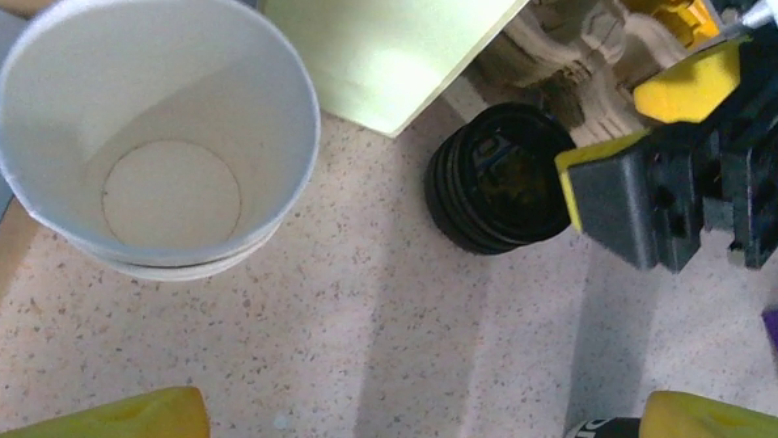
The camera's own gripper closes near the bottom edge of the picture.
how far to strafe and how far to raise or lower to aim at the paper cup located at [157, 118]
(Unit: centimetres) 11.9 centimeters left and 1.4 centimeters up
How far does the hand have to reach forward to get level with the paper cup located at [157, 118] in centimetres? around 15.4 centimeters
